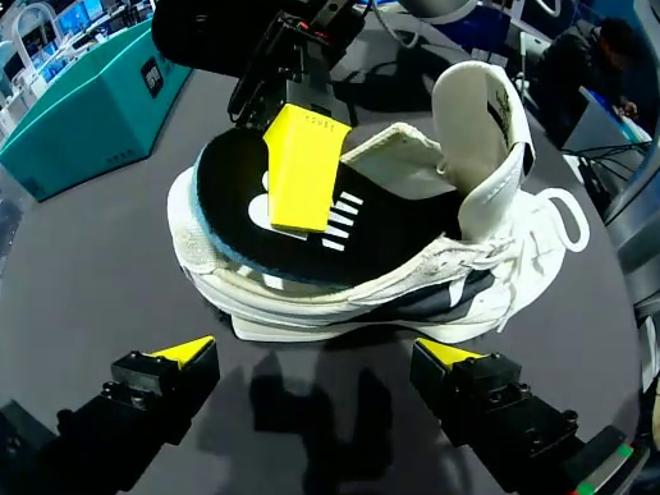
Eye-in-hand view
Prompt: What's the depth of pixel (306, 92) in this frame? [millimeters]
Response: 84 mm

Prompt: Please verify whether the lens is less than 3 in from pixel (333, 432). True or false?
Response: false

